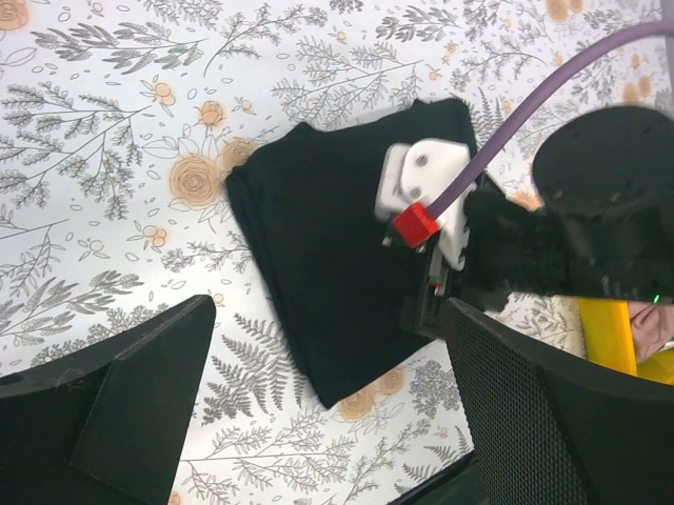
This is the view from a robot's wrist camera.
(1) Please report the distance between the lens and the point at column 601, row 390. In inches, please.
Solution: It's roughly 2.6 in from the lens.
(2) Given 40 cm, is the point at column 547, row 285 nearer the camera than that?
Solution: yes
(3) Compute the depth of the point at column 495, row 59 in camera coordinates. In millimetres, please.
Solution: About 460 mm from the camera.
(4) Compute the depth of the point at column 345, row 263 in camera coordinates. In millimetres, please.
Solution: That's 367 mm.
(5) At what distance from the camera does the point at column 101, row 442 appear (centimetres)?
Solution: The point at column 101, row 442 sits about 7.9 cm away.
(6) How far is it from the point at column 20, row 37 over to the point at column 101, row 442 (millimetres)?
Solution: roughly 309 mm
